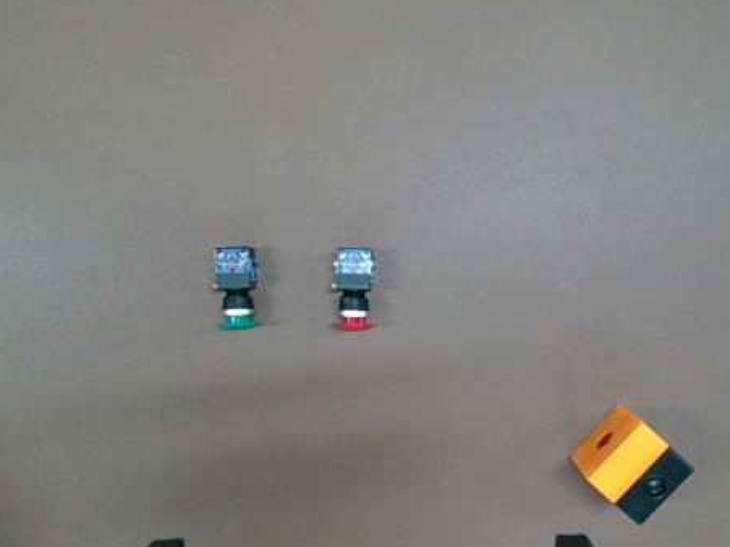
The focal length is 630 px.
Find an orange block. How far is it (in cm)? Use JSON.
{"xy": [623, 447], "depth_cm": 55.9}
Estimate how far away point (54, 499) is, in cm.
66.3
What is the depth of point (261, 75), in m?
0.62
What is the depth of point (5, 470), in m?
0.66
